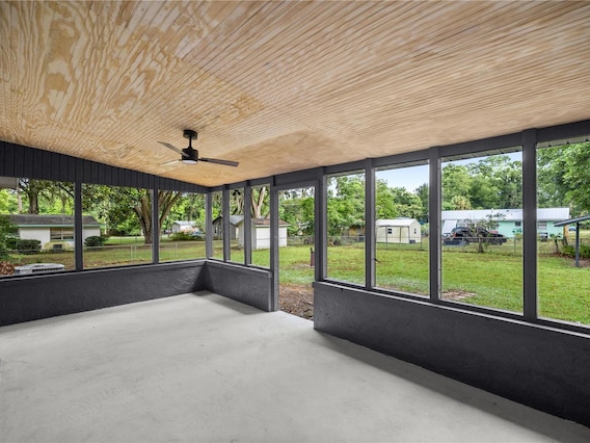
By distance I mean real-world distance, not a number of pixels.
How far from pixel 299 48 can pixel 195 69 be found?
2.82 ft

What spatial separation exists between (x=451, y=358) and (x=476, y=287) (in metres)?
1.67

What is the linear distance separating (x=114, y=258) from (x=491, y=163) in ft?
27.8

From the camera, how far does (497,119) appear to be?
97.8 inches

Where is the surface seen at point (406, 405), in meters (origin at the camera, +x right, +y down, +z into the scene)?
(1.03, 1.69, 2.53)

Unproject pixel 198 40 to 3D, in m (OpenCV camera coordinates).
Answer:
(-0.60, -1.14, 1.77)

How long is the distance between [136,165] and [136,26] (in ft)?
15.0

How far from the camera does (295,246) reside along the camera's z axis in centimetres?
924

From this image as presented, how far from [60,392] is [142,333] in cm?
152

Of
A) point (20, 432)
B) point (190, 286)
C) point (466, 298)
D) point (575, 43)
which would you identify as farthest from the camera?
point (190, 286)

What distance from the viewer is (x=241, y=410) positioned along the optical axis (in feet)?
8.29

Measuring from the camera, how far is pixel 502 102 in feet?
7.14

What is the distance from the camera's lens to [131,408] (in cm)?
259

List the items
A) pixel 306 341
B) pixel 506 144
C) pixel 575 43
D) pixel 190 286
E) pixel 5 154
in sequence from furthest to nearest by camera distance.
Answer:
1. pixel 190 286
2. pixel 5 154
3. pixel 306 341
4. pixel 506 144
5. pixel 575 43

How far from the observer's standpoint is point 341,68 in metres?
1.95

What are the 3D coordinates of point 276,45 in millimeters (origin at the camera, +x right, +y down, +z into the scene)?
(-110, -1101, 1750)

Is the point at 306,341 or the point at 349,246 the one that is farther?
the point at 349,246

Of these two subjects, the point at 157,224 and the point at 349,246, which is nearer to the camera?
the point at 349,246

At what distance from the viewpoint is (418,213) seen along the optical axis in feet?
12.3

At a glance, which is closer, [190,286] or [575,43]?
[575,43]

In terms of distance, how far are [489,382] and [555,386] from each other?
20.3 inches

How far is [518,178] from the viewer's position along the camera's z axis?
2939 millimetres

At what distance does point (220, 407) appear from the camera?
2.58 m
